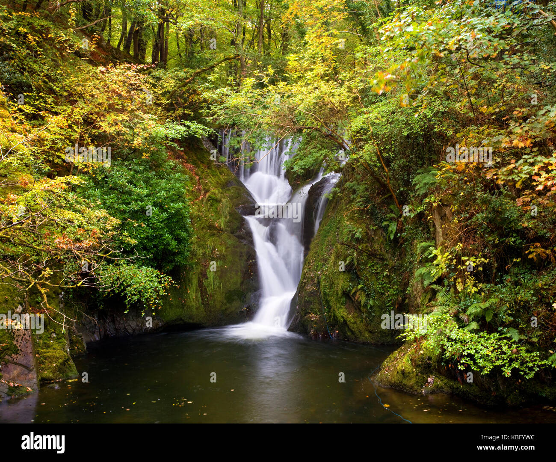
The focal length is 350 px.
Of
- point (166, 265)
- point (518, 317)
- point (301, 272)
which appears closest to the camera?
point (518, 317)

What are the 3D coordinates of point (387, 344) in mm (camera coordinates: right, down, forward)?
(3174, 3286, 10094)

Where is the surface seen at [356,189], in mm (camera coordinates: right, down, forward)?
(2640, -1381, 11672)

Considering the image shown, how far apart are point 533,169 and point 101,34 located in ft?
64.2

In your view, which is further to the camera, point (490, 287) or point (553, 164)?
point (490, 287)

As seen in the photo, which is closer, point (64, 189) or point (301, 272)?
point (64, 189)

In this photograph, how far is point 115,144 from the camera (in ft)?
38.5

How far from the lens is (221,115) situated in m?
11.0

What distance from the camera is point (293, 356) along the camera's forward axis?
944 centimetres

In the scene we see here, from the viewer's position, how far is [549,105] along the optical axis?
6117 millimetres

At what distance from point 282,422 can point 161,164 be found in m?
9.47

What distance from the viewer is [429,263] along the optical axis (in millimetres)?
8094

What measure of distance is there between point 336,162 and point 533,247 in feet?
21.1

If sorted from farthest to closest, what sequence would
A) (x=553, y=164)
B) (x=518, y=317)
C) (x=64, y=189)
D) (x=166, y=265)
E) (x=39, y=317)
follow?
(x=166, y=265) → (x=64, y=189) → (x=39, y=317) → (x=518, y=317) → (x=553, y=164)

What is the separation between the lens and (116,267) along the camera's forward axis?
869 centimetres

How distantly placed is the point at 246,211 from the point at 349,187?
509 cm

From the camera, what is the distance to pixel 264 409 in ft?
21.6

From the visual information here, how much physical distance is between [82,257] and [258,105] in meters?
7.26

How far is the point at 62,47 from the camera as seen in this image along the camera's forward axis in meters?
12.6

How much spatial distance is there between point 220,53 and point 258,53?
6.50 ft

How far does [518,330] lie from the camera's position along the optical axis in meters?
5.94

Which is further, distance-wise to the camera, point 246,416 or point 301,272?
point 301,272

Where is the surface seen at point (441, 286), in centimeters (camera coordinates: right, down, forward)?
(351, 120, 750)
